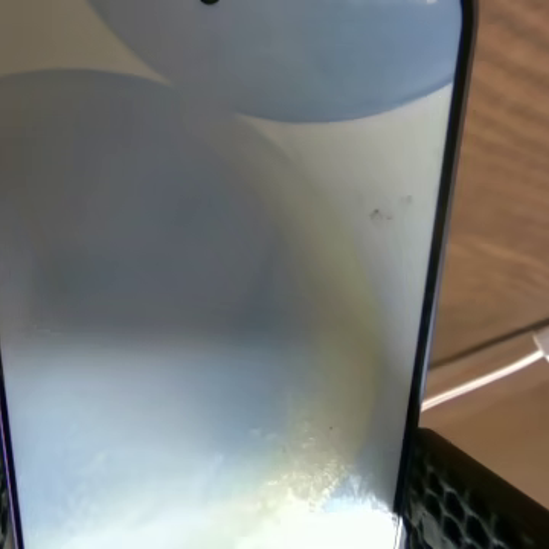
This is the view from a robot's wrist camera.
Looking at this frame, how far are the fingertips from the phone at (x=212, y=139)? Answer in a sentence. Answer: The gap between the jaw tips and the phone is about 5.9 cm.
